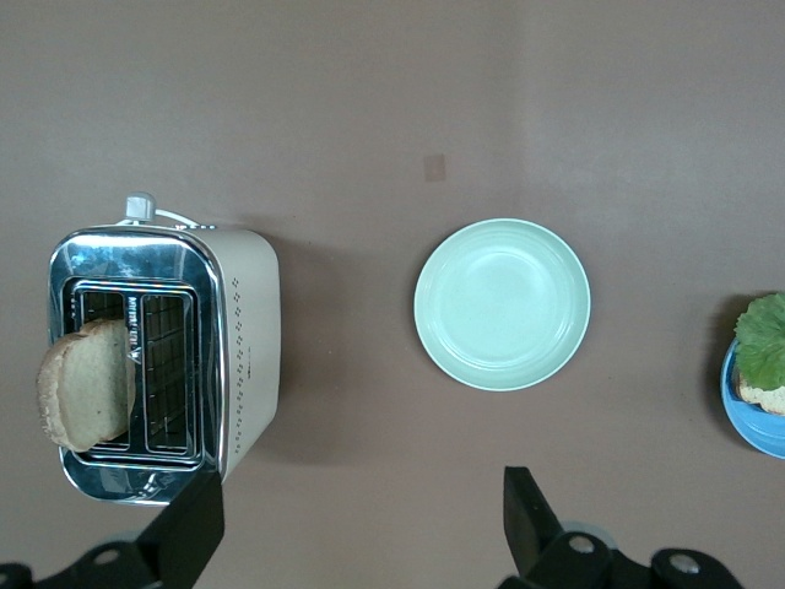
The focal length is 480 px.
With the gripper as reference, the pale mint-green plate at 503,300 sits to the right.
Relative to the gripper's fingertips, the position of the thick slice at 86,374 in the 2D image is higher.
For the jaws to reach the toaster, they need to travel 15.8 cm left, 5.2 cm up and 23.0 cm forward.
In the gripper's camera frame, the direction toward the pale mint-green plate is up.
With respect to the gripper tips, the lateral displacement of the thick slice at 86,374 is 24.1 cm left.
